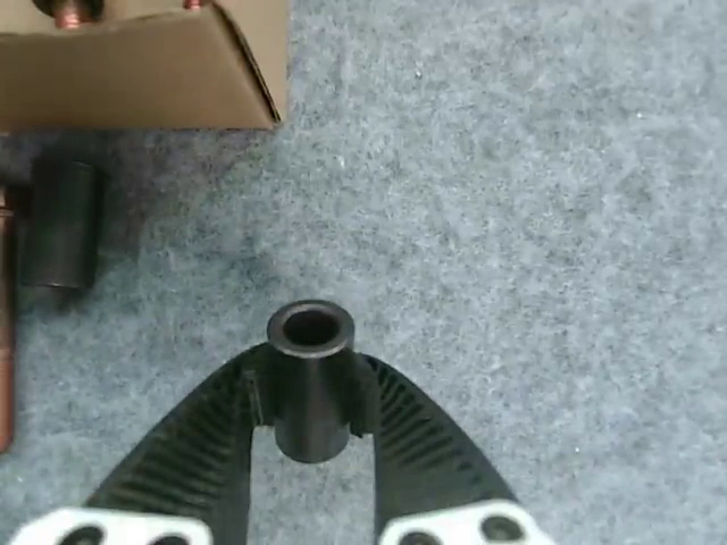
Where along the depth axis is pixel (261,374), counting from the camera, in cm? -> 11.5
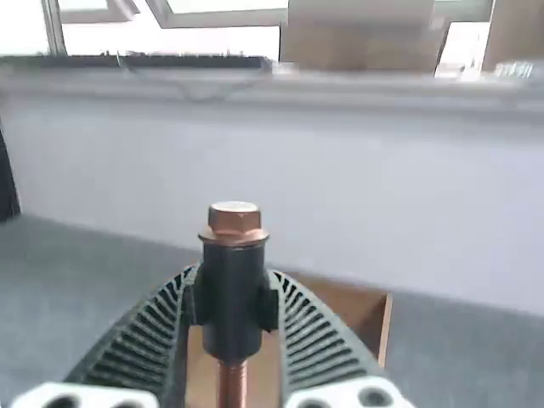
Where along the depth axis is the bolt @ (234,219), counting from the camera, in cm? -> 11.3
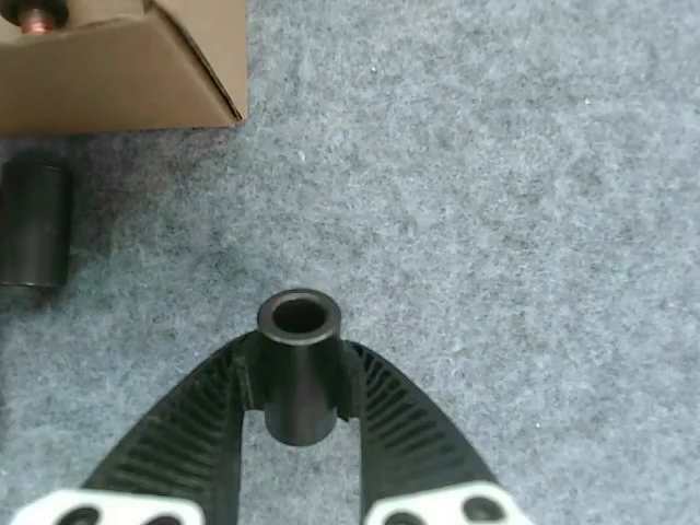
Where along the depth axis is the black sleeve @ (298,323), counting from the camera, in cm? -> 11.8
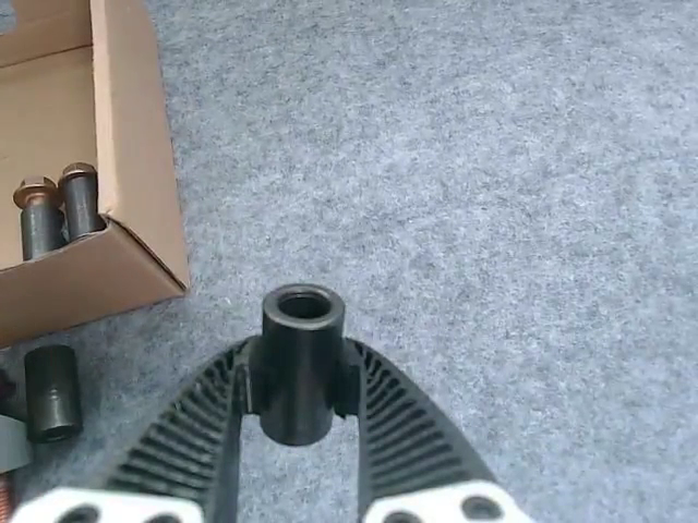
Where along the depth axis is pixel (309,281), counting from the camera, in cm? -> 22.1
